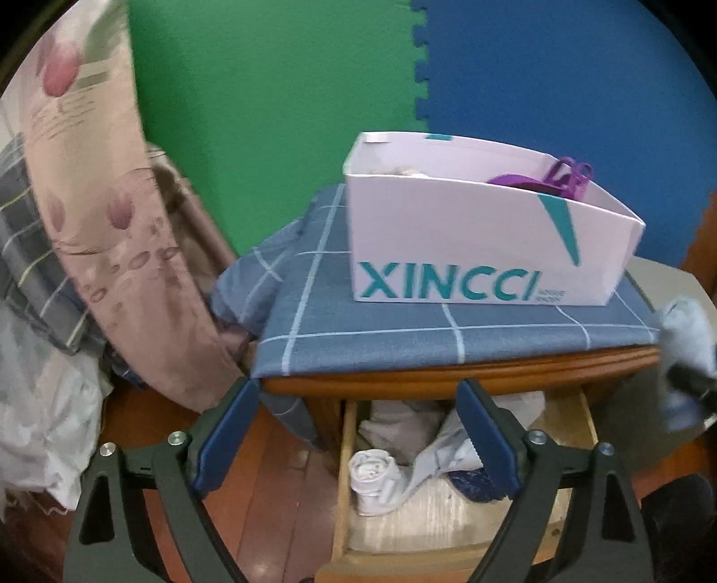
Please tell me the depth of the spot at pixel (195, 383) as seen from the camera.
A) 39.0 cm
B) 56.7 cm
B) 56.7 cm
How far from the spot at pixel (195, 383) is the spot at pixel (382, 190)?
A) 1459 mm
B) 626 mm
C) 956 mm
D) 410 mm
B) 626 mm
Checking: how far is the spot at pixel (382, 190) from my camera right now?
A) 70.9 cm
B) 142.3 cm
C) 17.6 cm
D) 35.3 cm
C) 17.6 cm
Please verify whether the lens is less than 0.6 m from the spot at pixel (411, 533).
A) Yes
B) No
A) Yes
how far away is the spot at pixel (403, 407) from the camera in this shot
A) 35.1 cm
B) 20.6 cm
A) 35.1 cm
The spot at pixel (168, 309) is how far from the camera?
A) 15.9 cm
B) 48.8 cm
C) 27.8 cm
B) 48.8 cm
